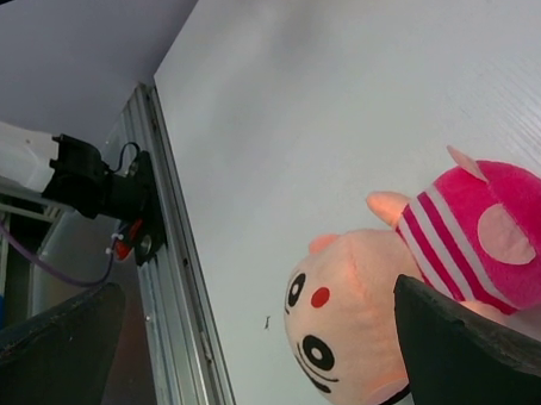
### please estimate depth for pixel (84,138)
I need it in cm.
approx. 92.8 cm

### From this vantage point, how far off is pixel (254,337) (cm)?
approx. 43.9 cm

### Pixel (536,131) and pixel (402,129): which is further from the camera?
pixel (402,129)

